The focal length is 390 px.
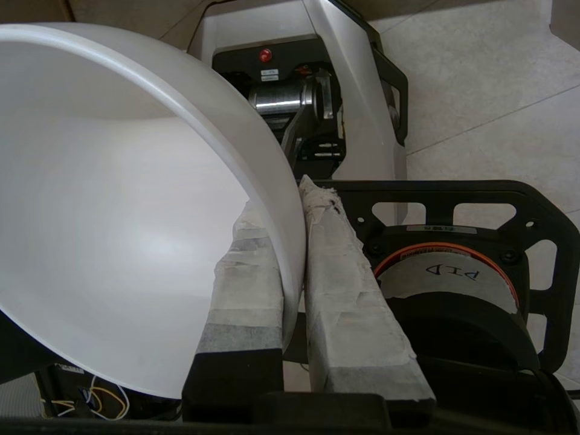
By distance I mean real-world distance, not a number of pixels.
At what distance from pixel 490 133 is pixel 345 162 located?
429 mm

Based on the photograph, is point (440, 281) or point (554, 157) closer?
point (440, 281)

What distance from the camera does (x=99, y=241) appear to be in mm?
191

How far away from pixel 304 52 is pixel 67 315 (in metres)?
0.804

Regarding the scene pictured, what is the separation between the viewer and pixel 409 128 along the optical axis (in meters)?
1.130

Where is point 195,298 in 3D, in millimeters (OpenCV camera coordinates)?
(-48, 41, 194)

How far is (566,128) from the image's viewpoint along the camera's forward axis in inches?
40.67

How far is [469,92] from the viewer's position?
3.426ft

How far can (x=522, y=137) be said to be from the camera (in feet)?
3.516

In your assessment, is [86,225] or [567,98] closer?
[86,225]

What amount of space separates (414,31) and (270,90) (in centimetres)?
39.4

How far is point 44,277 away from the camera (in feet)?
0.590

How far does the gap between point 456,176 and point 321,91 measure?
1.626ft

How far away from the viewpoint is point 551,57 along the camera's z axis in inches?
37.82

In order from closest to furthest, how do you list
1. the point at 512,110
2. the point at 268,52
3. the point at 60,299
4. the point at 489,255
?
the point at 60,299 → the point at 489,255 → the point at 268,52 → the point at 512,110

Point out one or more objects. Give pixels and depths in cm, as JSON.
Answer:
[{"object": "plain white round ceramic bowl", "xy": [99, 206], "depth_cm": 18.7}]

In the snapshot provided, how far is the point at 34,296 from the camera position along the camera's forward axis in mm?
175

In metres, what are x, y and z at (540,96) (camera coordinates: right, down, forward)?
(0.617, -0.298, 1.011)
